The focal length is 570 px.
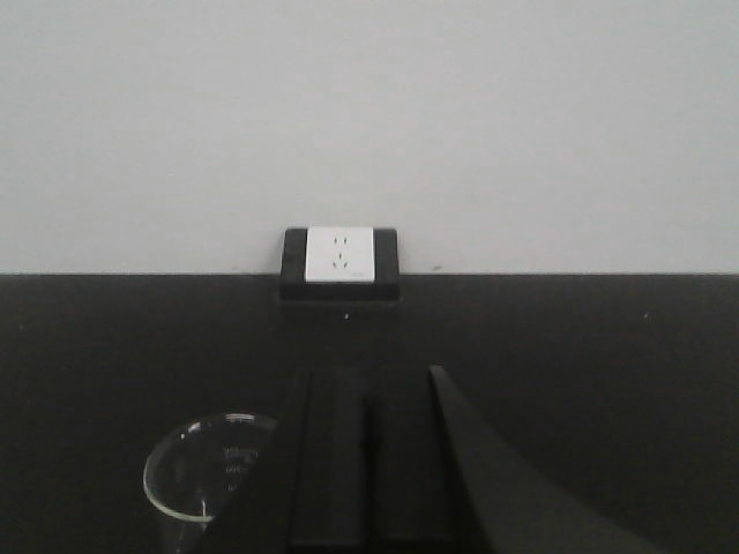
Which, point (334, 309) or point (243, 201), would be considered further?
point (243, 201)

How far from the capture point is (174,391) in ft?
1.771

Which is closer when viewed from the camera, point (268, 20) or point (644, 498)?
point (644, 498)

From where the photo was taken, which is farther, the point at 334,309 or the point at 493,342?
the point at 334,309

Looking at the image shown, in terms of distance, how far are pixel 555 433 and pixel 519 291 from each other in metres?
0.289

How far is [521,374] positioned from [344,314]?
8.63 inches

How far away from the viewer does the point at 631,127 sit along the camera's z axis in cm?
71.9

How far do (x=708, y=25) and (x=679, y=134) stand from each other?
0.129 metres

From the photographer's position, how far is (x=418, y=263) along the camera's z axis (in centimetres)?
78.2

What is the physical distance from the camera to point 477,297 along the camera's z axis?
717 millimetres

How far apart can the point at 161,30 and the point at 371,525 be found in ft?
2.338

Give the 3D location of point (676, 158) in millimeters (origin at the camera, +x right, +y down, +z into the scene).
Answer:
(394, -130, 731)

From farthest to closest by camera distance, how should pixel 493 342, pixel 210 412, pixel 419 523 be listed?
pixel 493 342 → pixel 210 412 → pixel 419 523

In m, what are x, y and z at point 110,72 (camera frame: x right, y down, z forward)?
(-0.308, -0.226, 0.686)

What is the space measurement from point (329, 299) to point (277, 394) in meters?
0.189

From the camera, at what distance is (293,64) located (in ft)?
2.255

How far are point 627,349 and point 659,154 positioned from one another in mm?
282

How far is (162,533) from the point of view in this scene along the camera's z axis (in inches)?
10.98

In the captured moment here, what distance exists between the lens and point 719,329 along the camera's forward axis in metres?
0.635

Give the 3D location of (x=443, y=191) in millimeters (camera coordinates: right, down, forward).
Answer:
(100, -91, 745)

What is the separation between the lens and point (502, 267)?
78.6 centimetres

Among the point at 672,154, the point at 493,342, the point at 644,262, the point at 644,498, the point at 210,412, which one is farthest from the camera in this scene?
the point at 644,262

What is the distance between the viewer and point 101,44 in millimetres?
676
